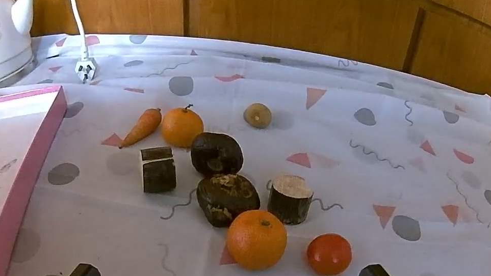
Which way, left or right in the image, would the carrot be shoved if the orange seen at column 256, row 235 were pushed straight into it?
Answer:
left
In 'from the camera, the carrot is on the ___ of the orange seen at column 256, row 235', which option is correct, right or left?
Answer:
left
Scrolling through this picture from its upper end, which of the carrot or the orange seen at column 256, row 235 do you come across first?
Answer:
the carrot
